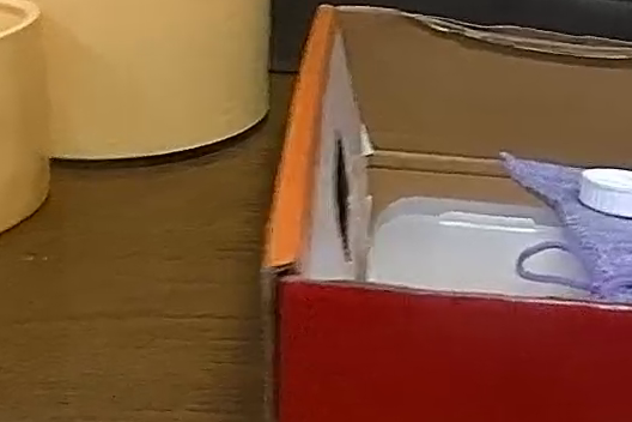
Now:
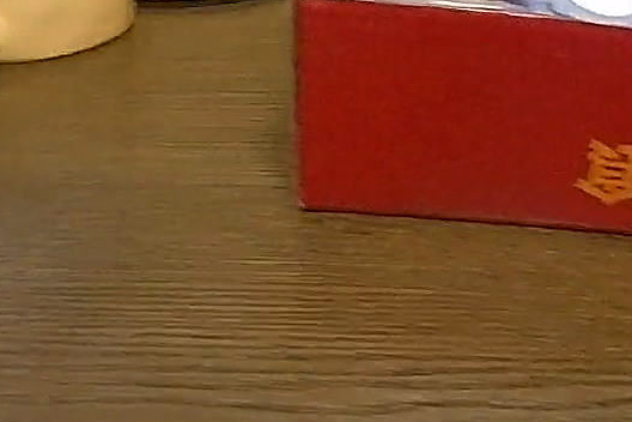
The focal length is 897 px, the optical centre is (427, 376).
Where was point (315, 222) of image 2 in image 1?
out of view
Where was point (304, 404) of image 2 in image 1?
out of view
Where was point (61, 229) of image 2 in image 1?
out of view
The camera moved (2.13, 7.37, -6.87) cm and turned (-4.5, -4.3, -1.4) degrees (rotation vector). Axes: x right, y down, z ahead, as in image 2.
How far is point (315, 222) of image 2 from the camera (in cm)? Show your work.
In image 1: out of view, so can't triangulate
Depth ≈ 27.2 cm
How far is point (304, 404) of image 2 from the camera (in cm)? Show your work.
In image 1: out of view, so can't triangulate
Depth ≈ 21.1 cm
